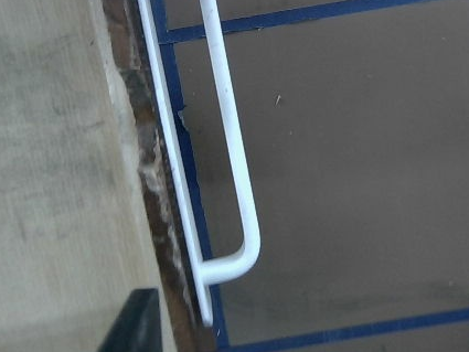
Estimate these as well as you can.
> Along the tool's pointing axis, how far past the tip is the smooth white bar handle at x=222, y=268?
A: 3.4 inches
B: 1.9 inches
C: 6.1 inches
A
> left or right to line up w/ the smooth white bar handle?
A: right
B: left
B
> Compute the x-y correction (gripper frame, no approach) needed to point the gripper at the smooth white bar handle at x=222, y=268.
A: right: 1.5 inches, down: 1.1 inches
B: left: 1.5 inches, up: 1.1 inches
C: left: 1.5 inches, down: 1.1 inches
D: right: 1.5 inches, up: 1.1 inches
C
